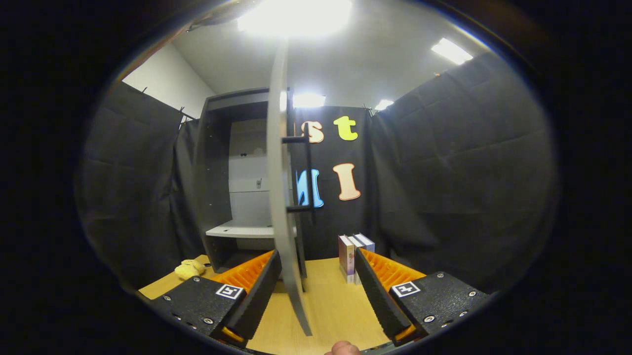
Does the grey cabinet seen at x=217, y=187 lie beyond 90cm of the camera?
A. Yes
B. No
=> B.
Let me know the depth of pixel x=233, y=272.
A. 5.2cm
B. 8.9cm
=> B.
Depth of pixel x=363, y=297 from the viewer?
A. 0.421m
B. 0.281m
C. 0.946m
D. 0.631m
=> A.
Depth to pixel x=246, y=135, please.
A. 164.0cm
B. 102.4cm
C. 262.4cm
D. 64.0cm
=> D.
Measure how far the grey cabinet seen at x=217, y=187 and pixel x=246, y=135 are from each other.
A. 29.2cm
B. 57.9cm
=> A.
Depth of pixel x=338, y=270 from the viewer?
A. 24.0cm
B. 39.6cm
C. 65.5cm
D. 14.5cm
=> C.
